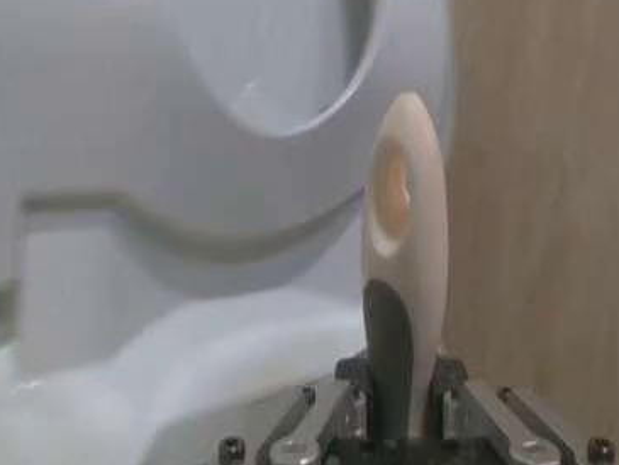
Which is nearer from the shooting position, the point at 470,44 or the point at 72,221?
the point at 72,221

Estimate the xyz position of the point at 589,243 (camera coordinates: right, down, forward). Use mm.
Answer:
(374, 11, 698)

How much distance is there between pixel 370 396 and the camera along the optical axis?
0.542ft

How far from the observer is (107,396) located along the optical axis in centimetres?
38.1

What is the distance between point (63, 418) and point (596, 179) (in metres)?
0.632

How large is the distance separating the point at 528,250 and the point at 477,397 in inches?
26.56

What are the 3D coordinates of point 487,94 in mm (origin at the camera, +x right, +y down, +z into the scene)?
(270, -158, 807)

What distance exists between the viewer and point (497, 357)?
0.810 meters

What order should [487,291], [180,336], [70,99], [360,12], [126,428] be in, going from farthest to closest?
[487,291] → [360,12] → [180,336] → [126,428] → [70,99]

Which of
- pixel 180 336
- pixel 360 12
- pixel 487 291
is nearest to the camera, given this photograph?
pixel 180 336

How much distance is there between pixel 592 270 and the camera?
0.696 m

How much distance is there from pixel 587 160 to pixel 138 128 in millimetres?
580

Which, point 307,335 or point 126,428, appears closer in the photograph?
point 126,428

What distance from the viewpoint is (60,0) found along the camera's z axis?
319 mm

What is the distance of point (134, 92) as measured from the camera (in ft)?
1.157

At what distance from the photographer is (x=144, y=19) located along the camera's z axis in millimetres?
344

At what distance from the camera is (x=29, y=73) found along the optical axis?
0.320 meters

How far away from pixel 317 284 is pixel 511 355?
1.368 feet

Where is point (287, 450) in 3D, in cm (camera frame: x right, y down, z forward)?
(-0.4, 3.7, 12.7)

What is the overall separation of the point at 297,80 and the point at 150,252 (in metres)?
0.167

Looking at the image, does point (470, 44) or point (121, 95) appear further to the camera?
point (470, 44)

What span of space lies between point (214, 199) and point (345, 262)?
0.152 m

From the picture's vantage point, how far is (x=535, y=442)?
121 mm
